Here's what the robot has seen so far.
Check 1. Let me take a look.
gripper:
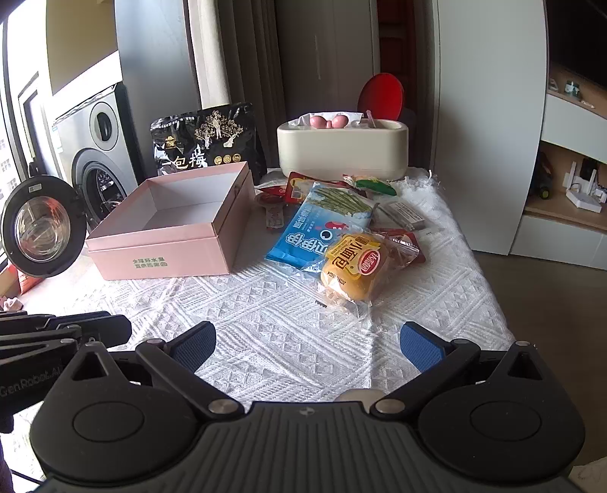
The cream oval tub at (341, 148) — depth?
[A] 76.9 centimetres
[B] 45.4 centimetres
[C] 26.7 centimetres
B
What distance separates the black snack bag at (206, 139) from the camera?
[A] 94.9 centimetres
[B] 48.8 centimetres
B
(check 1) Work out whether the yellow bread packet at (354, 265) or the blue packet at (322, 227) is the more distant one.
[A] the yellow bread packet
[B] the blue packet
B
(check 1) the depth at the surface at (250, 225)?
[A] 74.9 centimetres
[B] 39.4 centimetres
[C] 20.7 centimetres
B
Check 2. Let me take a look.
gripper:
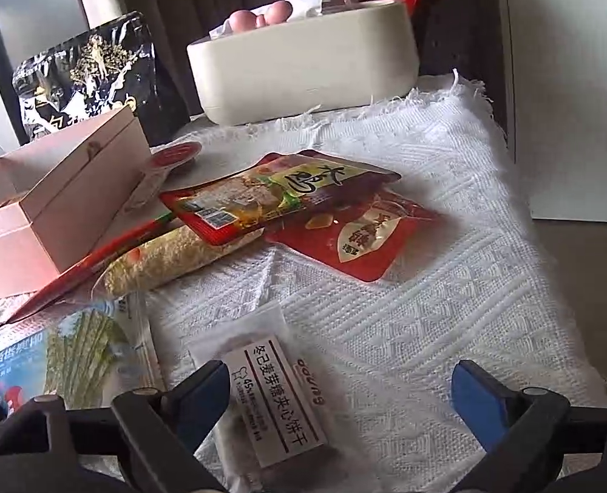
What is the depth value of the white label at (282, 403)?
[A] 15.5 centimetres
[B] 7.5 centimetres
A
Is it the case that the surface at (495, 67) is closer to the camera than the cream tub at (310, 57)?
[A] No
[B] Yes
A
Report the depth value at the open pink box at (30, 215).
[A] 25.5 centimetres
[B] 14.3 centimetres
A
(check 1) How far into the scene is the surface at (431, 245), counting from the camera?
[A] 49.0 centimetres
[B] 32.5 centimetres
B
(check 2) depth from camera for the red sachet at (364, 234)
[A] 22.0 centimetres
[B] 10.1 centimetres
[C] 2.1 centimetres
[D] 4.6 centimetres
A
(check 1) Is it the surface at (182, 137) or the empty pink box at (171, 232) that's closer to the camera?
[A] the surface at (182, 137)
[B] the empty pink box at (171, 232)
B
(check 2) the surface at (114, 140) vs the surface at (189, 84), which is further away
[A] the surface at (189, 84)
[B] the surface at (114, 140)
A
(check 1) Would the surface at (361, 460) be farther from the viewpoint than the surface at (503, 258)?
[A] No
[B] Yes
A
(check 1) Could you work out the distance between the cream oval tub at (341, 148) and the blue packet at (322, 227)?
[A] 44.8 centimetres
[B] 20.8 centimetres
B
